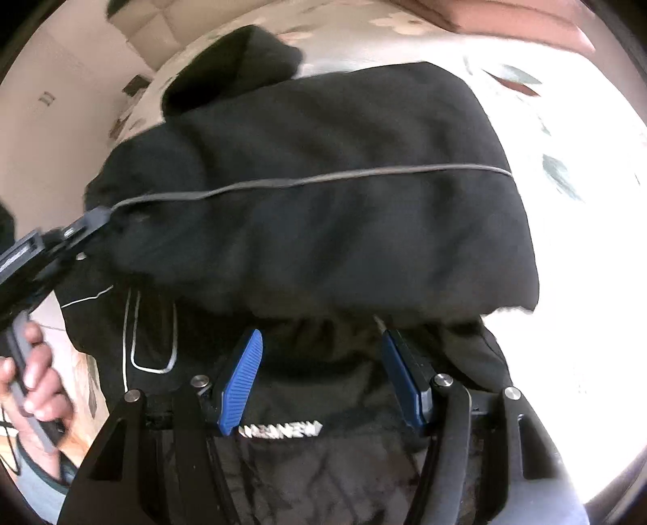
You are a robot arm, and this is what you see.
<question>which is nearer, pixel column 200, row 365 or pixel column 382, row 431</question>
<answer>Pixel column 382, row 431</answer>
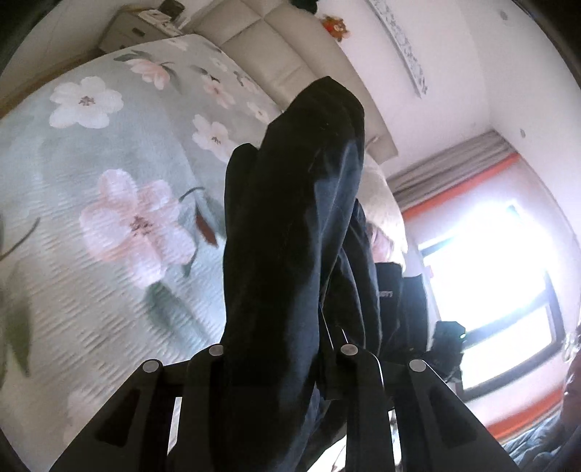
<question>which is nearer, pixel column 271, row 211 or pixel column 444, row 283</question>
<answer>Pixel column 271, row 211</answer>
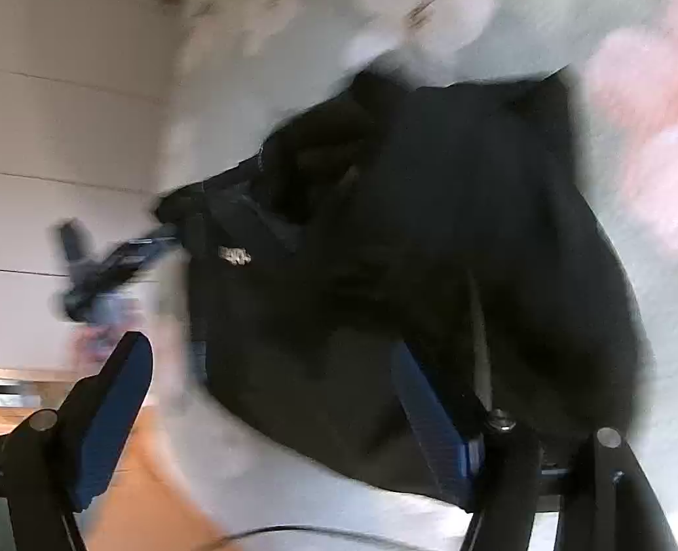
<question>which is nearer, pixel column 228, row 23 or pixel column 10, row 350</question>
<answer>Pixel column 228, row 23</answer>
